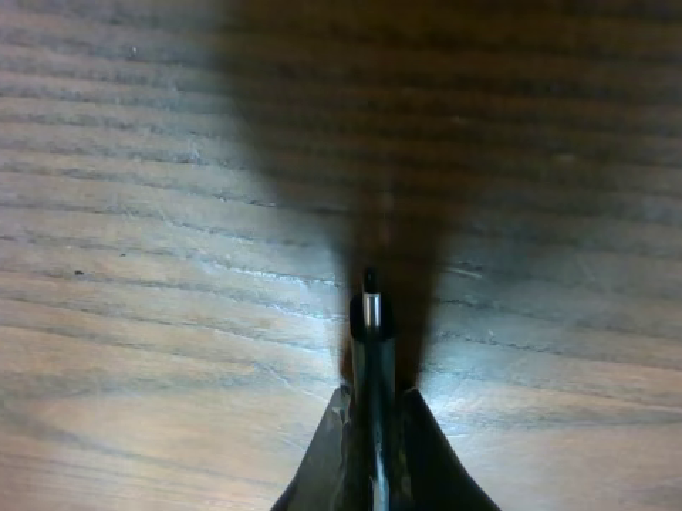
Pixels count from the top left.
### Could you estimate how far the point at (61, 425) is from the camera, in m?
About 0.131 m from the camera.

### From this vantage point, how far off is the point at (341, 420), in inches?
That's 3.2 in.

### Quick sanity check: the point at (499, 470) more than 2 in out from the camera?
Yes

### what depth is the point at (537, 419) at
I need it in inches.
I'd estimate 3.7 in.

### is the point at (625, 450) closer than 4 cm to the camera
No

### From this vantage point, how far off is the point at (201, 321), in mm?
86 mm or so.

